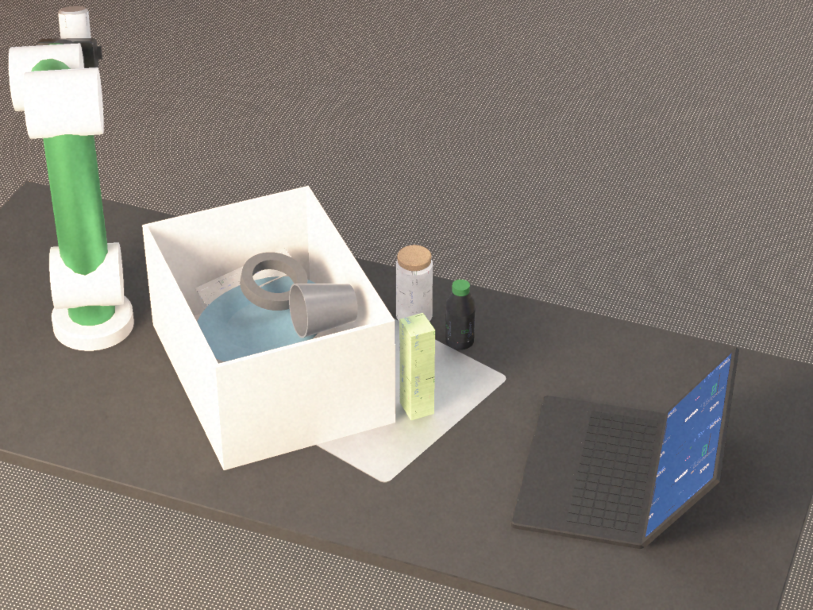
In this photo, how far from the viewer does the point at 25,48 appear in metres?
3.230

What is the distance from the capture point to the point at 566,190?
4959 millimetres

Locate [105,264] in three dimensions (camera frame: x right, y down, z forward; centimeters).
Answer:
(-51.4, -6.9, 328.5)

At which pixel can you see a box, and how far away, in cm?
[417,366], 313.9 cm

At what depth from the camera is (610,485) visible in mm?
3075

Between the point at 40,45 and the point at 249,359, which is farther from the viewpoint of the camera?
the point at 40,45

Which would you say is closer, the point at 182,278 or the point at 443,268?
the point at 182,278

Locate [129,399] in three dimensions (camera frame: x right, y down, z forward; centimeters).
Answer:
(-46.9, 15.9, 325.5)

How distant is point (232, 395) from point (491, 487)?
44.1cm

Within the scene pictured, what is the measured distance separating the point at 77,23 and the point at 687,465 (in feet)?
4.384

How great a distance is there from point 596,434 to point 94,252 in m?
0.899

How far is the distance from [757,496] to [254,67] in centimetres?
272.6

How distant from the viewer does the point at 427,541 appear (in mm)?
2997

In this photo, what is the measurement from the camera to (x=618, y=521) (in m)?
3.013

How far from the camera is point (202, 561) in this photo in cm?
394.4

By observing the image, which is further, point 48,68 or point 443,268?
point 443,268

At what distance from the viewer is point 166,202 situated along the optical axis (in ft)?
16.140

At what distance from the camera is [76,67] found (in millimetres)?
3211
